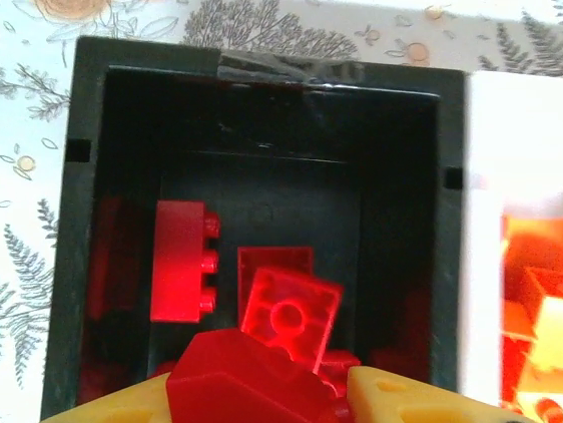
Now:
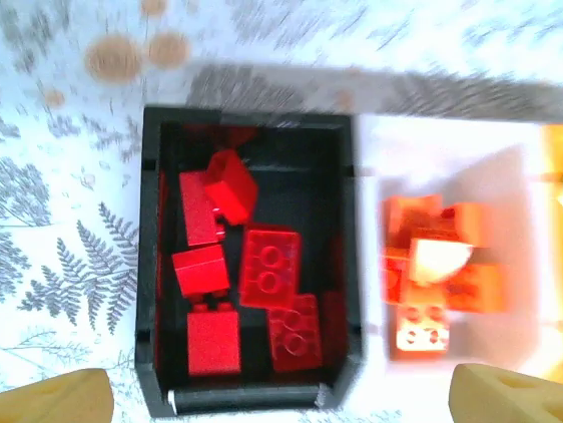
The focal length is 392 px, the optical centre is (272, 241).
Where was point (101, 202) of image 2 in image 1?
[42, 200]
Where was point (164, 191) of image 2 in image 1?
[110, 197]
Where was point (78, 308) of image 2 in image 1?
[0, 355]
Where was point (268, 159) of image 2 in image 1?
[297, 145]
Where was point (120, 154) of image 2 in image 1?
hidden
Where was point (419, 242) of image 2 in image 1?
[545, 299]
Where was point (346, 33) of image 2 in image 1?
out of view
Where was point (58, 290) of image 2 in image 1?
out of view
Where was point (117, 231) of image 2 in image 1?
hidden
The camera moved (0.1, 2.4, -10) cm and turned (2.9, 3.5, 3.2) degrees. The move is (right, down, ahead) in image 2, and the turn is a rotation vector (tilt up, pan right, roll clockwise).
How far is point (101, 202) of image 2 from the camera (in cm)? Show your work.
In image 1: (42, 200)
Lens distortion: small
Without the rotation = (42, 200) rotated by (-2.9, -3.5, -3.2) degrees = (8, 233)
Parallax in x = 8 − 101 = -93 px
Pixels from centre = 8 − 272 = -264 px
Depth = (focal length × move right − pixels from centre × move ahead) ÷ parallax = (392 × 0.1 − (-264) × (-10)) ÷ (-93) = (39.2 − 2640) ÷ (-93) = -2600.8 ÷ (-93) = 28.0 cm
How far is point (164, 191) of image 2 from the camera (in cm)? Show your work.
In image 1: (110, 197)
Lens distortion: small
Without the rotation = (110, 197) rotated by (-2.9, -3.5, -3.2) degrees = (80, 226)
Parallax in x = 80 − 164 = -84 px
Pixels from centre = 80 − 272 = -192 px
Depth = (focal length × move right − pixels from centre × move ahead) ÷ parallax = (392 × 0.1 − (-192) × (-10)) ÷ (-84) = (39.2 − 1920) ÷ (-84) = -1880.8 ÷ (-84) = 22.4 cm
